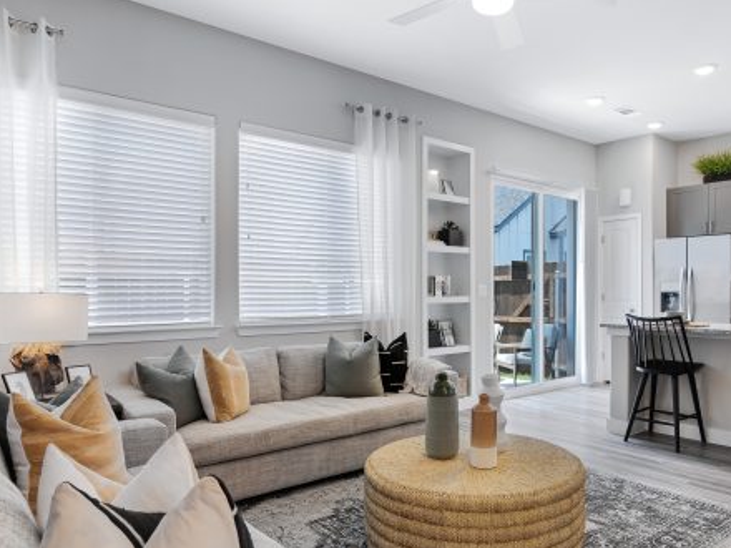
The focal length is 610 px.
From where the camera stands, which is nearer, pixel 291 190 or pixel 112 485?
pixel 112 485

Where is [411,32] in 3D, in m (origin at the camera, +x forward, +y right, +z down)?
(4.31, 0.33, -1.67)

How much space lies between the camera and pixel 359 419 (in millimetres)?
3679

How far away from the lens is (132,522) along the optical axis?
3.63 ft

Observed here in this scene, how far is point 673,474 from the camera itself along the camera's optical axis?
11.6 feet

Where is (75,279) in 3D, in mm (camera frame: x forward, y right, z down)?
(3888, -1694, 40)

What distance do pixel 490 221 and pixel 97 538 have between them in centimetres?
539

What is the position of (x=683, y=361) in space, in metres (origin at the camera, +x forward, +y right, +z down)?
(4.04, 2.23, 0.61)

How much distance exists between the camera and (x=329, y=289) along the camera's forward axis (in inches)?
194

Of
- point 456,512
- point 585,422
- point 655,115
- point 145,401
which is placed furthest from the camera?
point 655,115

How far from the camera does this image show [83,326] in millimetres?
3275

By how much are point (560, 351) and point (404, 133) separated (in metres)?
3.27

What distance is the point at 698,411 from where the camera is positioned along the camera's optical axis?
3.99 m

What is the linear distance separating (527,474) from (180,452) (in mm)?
1466

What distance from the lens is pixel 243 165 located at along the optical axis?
457 centimetres

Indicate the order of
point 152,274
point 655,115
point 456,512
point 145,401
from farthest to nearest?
1. point 655,115
2. point 152,274
3. point 145,401
4. point 456,512

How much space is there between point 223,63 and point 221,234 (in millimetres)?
1190

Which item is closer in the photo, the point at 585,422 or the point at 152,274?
the point at 152,274

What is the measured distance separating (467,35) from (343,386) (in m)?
2.58

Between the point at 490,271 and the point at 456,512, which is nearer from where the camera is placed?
the point at 456,512

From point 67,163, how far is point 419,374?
2516 mm

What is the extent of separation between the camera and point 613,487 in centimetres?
332

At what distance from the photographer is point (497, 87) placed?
5.38 meters
